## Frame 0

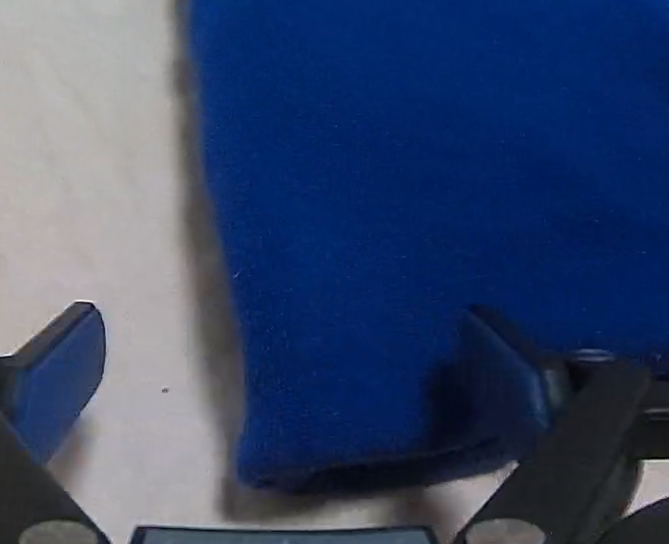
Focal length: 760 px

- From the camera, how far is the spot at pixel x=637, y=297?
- 18.2cm.
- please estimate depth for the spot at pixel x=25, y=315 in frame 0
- 20.5cm.
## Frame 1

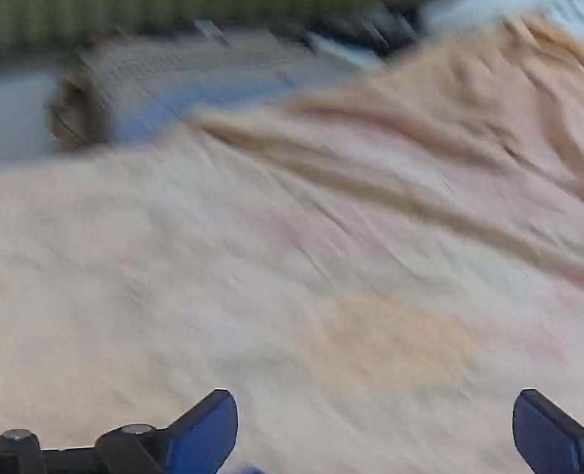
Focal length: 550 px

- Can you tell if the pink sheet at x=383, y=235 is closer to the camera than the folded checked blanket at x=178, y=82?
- Yes.
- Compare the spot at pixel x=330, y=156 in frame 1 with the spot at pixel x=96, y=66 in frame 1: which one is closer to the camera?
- The spot at pixel x=330, y=156 in frame 1.
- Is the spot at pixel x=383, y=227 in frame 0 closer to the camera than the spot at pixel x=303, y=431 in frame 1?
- Yes.
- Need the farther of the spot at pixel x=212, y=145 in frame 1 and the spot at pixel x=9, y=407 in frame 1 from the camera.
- The spot at pixel x=212, y=145 in frame 1.
